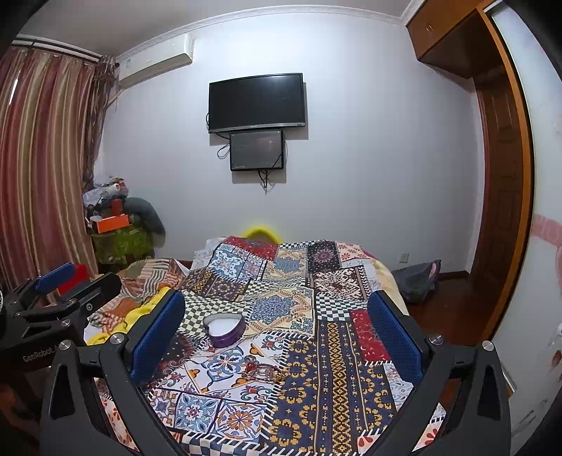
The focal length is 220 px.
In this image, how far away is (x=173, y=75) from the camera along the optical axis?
1.43 meters

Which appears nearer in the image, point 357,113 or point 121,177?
point 357,113

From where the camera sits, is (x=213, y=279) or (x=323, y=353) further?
(x=213, y=279)

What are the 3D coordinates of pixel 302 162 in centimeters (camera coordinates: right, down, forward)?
(21.2, -51.4, 153.2)

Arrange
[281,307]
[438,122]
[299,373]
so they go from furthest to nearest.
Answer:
[438,122]
[281,307]
[299,373]

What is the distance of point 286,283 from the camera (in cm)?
72.3

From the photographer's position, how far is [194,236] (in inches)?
70.51

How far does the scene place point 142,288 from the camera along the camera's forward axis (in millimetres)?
996

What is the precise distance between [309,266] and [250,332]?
0.50 meters

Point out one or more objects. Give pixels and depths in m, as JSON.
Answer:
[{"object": "dark bag", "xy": [418, 281], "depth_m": 1.343}]

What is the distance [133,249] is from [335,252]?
156.2 centimetres

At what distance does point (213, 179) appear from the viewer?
5.396 feet

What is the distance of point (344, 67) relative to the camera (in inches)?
50.34

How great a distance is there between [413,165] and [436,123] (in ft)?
1.57

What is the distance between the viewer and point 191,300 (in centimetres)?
59.7

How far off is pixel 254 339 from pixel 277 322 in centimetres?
8.5

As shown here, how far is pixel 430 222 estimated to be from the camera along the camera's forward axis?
1.50m

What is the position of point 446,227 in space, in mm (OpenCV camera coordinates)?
(1554, -38, 1492)
